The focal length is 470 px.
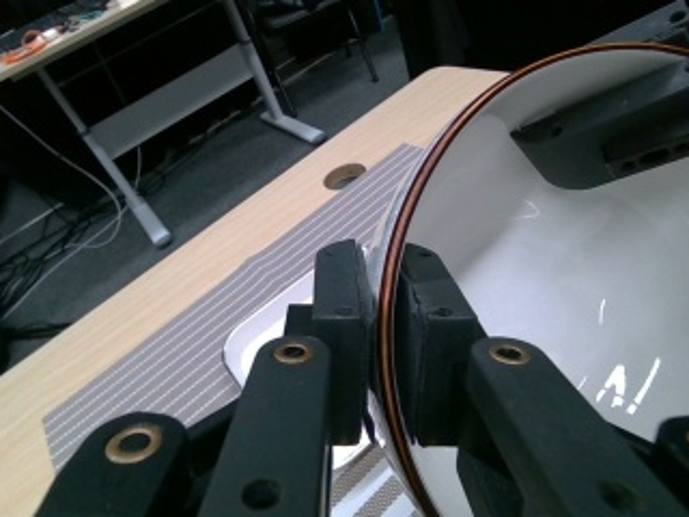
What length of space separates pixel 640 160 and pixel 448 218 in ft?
0.141

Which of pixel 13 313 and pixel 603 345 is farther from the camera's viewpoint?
pixel 13 313

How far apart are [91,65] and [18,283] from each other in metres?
0.912

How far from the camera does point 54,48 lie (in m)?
1.251

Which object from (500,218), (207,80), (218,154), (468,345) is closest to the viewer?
(468,345)

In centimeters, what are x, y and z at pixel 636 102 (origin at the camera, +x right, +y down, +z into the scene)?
(6.2, -3.3, 10.0)

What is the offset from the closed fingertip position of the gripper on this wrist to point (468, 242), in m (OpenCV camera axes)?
(0.027, -0.012, 0.017)

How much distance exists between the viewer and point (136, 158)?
78.73 inches

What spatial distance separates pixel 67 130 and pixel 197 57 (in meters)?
0.594

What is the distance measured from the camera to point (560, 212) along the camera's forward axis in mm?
129

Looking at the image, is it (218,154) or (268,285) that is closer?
(268,285)

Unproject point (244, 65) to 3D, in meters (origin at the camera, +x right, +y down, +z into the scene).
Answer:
(-0.436, -0.838, 2.018)

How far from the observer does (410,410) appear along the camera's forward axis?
3.05 inches

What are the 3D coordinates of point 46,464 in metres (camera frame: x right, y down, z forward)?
(-0.232, 0.160, 0.355)

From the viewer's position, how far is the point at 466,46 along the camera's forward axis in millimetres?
1569

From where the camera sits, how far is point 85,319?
477 millimetres

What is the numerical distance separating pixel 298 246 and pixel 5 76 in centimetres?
126.4

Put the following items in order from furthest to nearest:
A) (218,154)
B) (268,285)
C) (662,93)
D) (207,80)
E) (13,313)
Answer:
1. (218,154)
2. (207,80)
3. (13,313)
4. (268,285)
5. (662,93)

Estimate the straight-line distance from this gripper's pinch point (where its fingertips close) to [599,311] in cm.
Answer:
7.4

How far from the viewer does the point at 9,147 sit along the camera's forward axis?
1.734m

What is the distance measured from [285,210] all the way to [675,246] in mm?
416

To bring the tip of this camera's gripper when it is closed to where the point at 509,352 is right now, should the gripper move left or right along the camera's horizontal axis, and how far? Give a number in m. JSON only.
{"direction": "right", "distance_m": 0.018}

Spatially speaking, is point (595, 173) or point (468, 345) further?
point (595, 173)

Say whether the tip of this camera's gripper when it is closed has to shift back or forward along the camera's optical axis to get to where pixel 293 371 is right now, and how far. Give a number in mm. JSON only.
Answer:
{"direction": "back", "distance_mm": 49}

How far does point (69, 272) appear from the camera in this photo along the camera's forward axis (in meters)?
1.802

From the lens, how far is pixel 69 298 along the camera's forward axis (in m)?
1.672

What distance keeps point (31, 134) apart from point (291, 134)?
1020 mm
